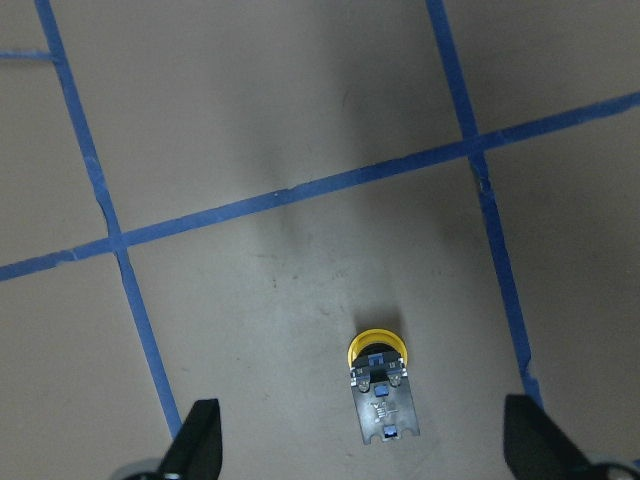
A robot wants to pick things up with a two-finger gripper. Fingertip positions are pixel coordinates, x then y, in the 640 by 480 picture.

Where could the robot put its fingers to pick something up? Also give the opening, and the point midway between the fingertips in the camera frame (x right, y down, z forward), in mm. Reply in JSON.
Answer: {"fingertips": [[335, 391], [425, 374]], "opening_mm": 52, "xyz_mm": [33, 81, 264]}

